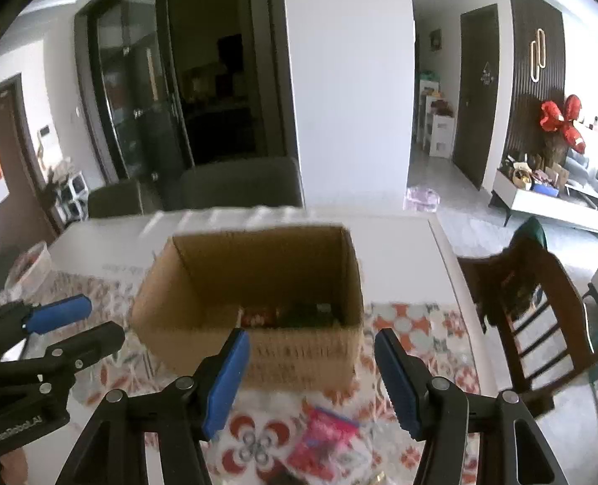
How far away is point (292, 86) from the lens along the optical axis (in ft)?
3.562

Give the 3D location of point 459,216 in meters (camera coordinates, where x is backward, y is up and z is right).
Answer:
(-1.858, 0.245, 1.338)

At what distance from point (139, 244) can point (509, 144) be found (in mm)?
2623

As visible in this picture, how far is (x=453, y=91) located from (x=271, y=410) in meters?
3.738

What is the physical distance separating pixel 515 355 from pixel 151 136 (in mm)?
2071

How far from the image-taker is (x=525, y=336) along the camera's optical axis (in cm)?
36.2

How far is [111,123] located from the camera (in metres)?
1.374

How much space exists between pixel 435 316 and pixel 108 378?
0.547 m

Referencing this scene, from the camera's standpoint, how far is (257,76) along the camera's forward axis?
1265mm

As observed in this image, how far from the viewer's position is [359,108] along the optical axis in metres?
1.112

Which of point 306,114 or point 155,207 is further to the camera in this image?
point 155,207

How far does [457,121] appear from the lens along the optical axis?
255.9 cm

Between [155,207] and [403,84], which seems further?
[155,207]

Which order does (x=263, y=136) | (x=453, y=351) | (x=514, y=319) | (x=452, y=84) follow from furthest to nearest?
(x=452, y=84), (x=263, y=136), (x=514, y=319), (x=453, y=351)

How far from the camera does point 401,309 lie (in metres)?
0.367

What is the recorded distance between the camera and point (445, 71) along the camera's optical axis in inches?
101.23

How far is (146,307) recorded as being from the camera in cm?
24.1

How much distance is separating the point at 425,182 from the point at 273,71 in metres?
1.933

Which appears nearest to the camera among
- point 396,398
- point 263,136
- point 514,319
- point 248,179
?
point 396,398

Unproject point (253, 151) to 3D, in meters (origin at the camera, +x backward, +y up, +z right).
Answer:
(-1.599, 0.597, -0.303)

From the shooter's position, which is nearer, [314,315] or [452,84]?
[314,315]

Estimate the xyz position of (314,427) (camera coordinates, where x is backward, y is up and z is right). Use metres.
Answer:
(-0.228, -0.201, 0.014)

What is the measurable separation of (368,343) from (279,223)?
0.352m
